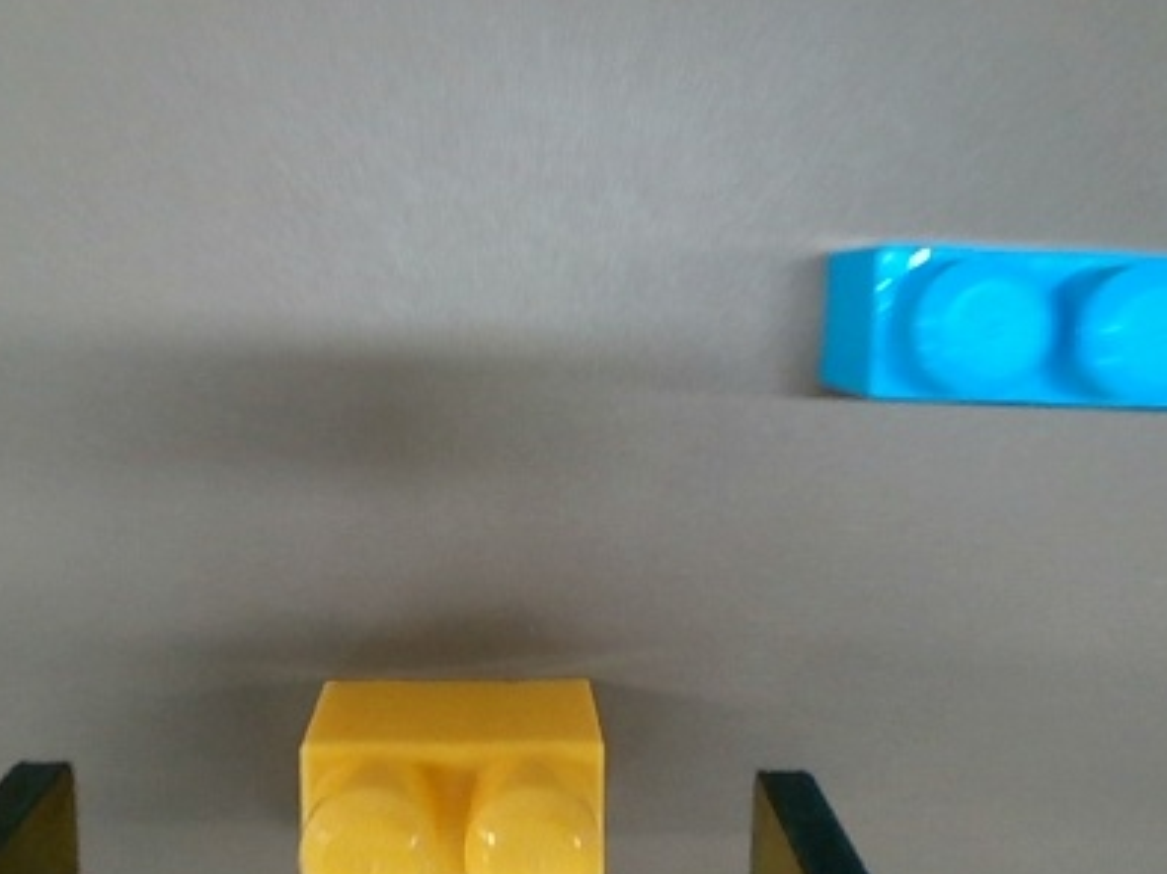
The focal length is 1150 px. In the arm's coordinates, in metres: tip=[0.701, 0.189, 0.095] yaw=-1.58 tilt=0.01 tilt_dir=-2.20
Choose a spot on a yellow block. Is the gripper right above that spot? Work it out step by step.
Yellow block: pixel (451, 792)
Where the gripper would land: (444, 589)
Error right in the image ≈ 0.001 m
Error up in the image ≈ -0.031 m
Image right, in the arm's axes = (cos(yaw), sin(yaw)) = (cos(-1.58), sin(-1.58)) = (-0.009, -1.000)
Image up, in the arm's axes = (-sin(yaw), cos(yaw)) = (1.000, -0.009)
Move = error right × image right + error up × image up = 0.001 × (-0.009, -1.000) + (-0.031) × (1.000, -0.009) = (-0.031, -0.001) m
Goal = tip + move = (0.701, 0.189) + (-0.031, -0.001) = (0.670, 0.188) m
Distance to move = √((-0.031)² + (-0.001)²) = 0.031 m
Lined up (within 0.02 m)? 0.031 ≥ 0.02, so no
